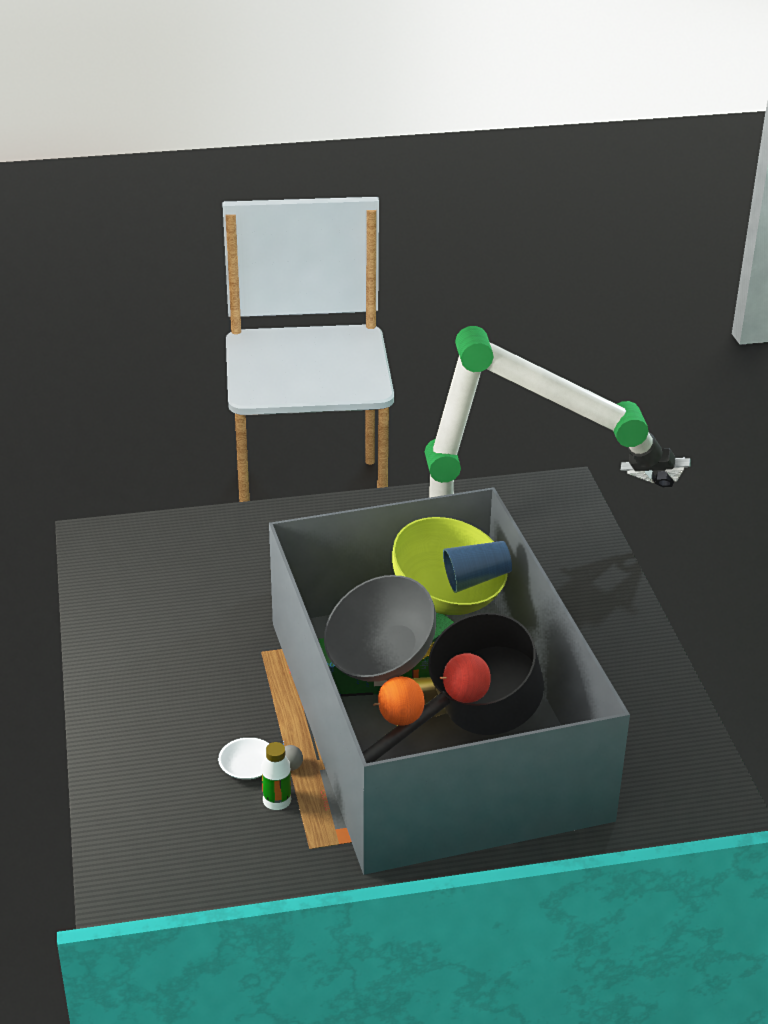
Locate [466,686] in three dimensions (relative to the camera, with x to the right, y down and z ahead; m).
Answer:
(0.124, 0.263, 2.459)

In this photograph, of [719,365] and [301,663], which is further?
[719,365]

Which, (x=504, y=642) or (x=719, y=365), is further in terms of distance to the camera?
(x=719, y=365)

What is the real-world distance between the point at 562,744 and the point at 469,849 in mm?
225

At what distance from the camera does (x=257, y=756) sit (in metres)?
2.59

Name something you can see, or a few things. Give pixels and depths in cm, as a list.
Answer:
- cup (476, 564): 266.9 cm
- pot (505, 687): 259.9 cm

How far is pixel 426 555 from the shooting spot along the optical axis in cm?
279.0

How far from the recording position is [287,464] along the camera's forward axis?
4.87 m

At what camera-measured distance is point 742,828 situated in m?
2.48

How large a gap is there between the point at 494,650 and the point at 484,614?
0.09 meters

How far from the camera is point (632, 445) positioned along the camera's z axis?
112.83 inches

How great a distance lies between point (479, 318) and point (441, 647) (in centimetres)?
315.9

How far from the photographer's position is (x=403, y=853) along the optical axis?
2.40m

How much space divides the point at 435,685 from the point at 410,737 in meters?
0.15

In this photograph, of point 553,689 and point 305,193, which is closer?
point 553,689

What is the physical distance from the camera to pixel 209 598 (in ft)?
9.59

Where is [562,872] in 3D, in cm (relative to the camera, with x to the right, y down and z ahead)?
(23.3, 47.1, 213.3)

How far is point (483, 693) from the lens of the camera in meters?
2.48
